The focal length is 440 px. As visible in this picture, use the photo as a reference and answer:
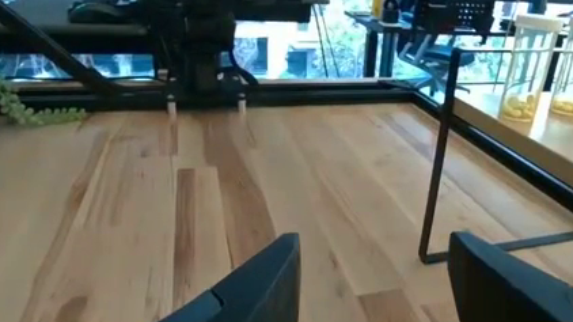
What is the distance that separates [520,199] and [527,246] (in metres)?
0.100

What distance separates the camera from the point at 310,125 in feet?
2.191

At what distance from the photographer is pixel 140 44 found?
103.9 centimetres

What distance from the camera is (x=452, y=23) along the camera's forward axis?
2.322m

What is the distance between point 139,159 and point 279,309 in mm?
497

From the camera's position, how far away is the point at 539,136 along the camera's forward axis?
0.236 m

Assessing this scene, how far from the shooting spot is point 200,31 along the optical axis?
2.188ft

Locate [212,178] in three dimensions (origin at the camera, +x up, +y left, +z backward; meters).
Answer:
(-0.020, 0.080, -0.502)

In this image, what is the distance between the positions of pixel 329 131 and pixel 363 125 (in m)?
0.061

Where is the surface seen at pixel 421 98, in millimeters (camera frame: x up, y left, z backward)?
(112, -244, -772)

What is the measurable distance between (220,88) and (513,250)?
50.0 cm

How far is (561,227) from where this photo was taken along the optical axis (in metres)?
0.419

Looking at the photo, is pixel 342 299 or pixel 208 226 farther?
pixel 208 226

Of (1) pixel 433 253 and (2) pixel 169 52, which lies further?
(2) pixel 169 52

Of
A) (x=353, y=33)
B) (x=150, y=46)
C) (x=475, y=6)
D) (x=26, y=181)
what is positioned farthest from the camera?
(x=353, y=33)

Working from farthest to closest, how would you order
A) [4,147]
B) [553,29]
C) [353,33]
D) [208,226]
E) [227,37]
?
1. [353,33]
2. [227,37]
3. [4,147]
4. [208,226]
5. [553,29]

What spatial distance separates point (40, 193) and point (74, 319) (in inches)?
7.92

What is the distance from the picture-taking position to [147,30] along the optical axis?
1.038 metres

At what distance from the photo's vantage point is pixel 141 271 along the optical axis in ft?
1.171

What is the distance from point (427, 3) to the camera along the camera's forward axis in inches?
89.07

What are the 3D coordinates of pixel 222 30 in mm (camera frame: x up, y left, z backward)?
(193, 93, -675)

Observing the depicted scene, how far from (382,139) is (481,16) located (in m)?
2.080

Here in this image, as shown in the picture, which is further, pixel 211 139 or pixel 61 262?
pixel 211 139
